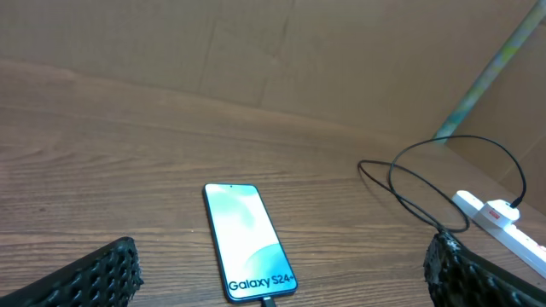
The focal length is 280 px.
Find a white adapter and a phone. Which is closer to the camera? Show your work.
White adapter: at (493, 216), depth ≈ 52.5 cm
Phone: at (258, 277), depth ≈ 27.2 cm
Compare the depths: 27.2 < 52.5
Closer: phone
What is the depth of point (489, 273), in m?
0.068
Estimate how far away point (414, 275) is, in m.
0.365
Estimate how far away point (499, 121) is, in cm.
87.8
